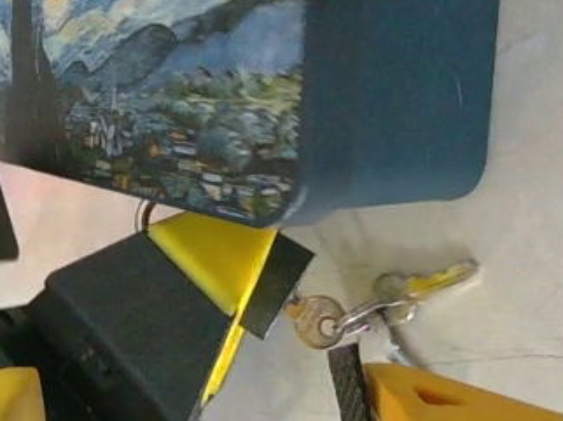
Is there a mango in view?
no
Judging from the image, how far is the keys located at (387, 303) from point (397, 131)?
about 8.1cm
